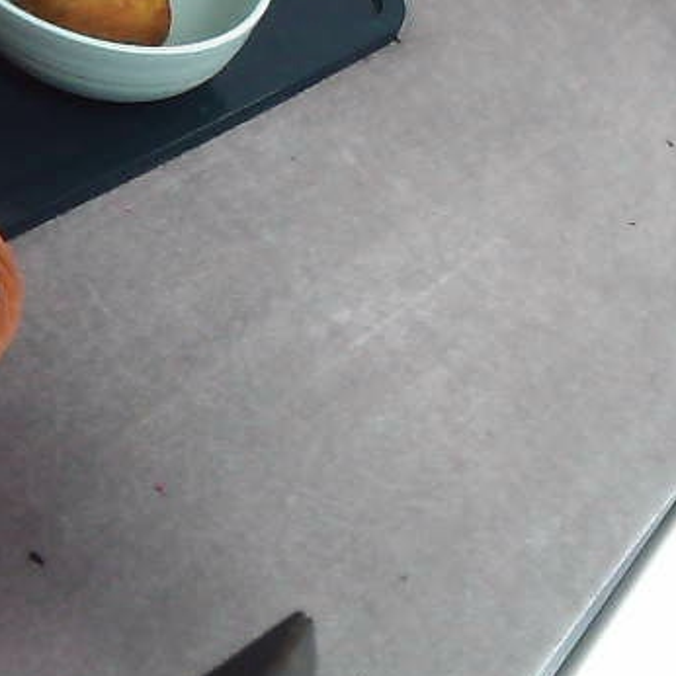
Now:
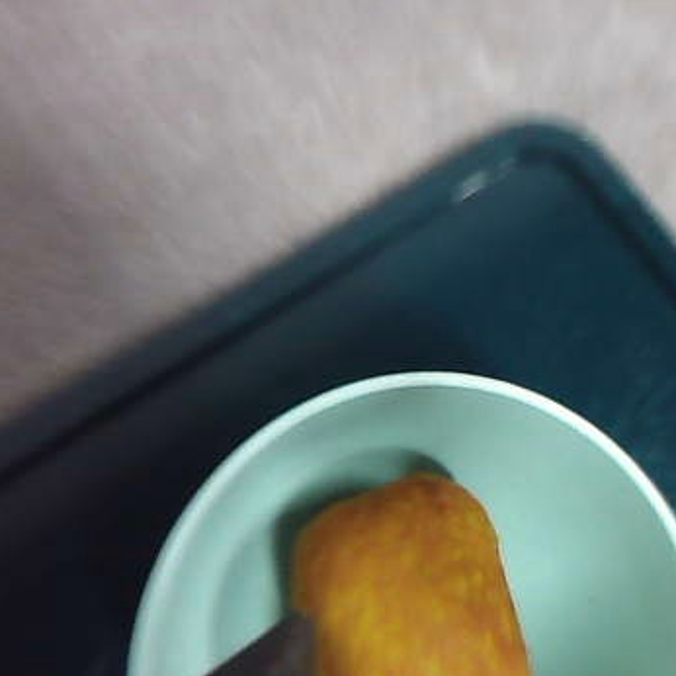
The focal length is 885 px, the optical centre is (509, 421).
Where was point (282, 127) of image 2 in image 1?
out of view
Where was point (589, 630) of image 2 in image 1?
[218, 5]
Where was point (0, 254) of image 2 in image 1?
out of view
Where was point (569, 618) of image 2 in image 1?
[207, 6]
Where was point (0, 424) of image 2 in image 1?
out of view
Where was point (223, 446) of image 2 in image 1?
out of view
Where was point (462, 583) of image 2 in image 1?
out of view
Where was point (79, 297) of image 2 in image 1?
out of view
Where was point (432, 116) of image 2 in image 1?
out of view
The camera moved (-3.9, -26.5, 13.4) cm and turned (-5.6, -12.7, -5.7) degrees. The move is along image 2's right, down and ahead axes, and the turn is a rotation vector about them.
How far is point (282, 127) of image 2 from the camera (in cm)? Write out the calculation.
In image 1: out of view, so can't triangulate
Estimated depth ~ 27.1 cm
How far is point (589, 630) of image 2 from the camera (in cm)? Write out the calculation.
In image 1: (218, 5)
Lens distortion: small
Corrected for the turn = (218, 5) rotated by (5.6, 12.7, 5.7) degrees = (461, -103)
Shift in y = -103 - 630 = -733 px
Pixels from centre = -103 - 421 = -524 px
Depth = (focal length * move down - pixels from centre * move ahead) / shift = (885 * (-26.5) - (-524) * 13.4) / (-733) = (-23452.5 - (-7021.6)) / (-733) = -16430.9 / (-733) = 22.4 cm
